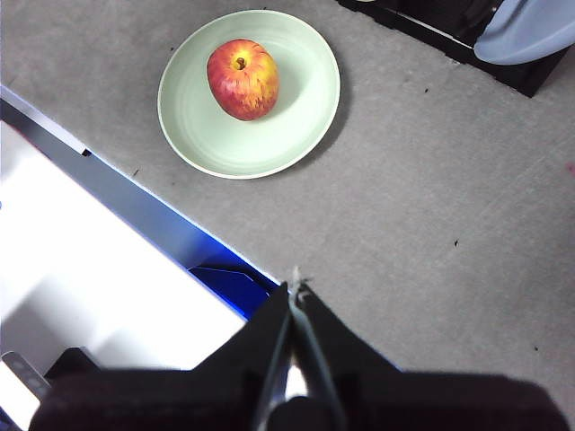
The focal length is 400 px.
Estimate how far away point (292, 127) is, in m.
0.438
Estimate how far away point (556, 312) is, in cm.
36.6
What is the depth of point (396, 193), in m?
0.411
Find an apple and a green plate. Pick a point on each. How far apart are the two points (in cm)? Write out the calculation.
Apple: pixel (243, 71), depth ≈ 38.9 cm
Green plate: pixel (226, 147), depth ≈ 44.2 cm
Difference in the image plane ≈ 6.9 cm
Depth difference = 44.2 − 38.9 = 5.3 cm
Distance = √(difference in the image plane² + depth difference²) = √(6.9² + 5.3²) = 8.7 cm
